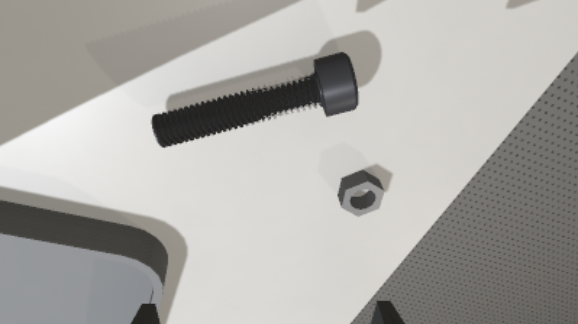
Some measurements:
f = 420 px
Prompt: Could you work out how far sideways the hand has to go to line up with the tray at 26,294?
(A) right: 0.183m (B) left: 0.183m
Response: (B)

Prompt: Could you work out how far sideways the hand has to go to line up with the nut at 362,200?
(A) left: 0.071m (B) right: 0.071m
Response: (B)

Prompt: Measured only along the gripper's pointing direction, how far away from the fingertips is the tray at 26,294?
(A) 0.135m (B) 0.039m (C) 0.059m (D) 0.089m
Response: (A)

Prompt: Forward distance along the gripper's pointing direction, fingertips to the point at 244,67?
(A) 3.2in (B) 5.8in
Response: (B)

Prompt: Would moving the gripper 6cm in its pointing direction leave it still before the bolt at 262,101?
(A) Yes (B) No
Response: (A)

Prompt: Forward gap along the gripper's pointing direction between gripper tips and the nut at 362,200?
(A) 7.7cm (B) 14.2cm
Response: (B)

